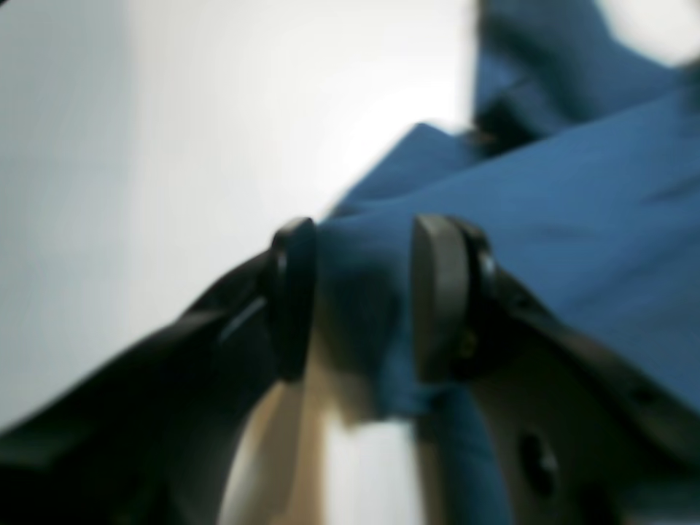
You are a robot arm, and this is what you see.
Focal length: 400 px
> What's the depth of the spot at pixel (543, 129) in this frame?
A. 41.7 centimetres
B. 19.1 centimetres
B.
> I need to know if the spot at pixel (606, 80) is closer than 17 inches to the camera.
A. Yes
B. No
A.
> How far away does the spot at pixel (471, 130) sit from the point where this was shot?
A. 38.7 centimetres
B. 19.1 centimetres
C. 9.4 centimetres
B.
